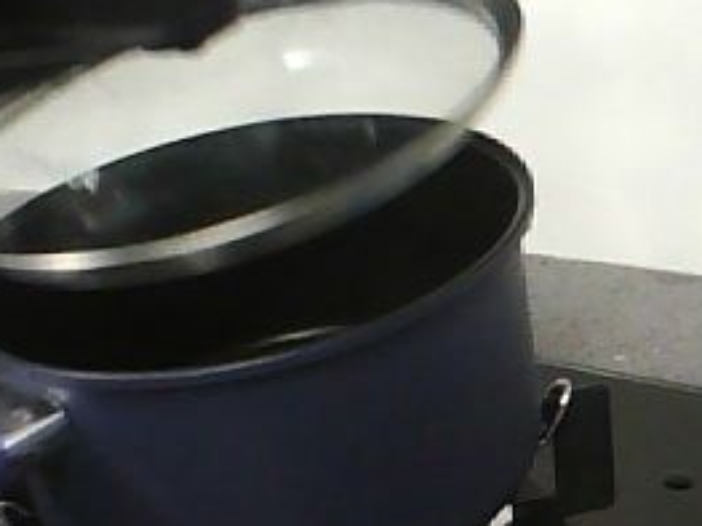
the surface at (633,412) z distance from camera: 51.2 cm
viewer distance to the surface at (527,361): 37.4 cm
camera distance the surface at (644,279) minus the surface at (476,473): 27.2 cm
the surface at (564,230) depth estimate: 65.7 cm
the surface at (81,25) camera depth: 32.4 cm
camera depth of the surface at (129,329): 37.5 cm
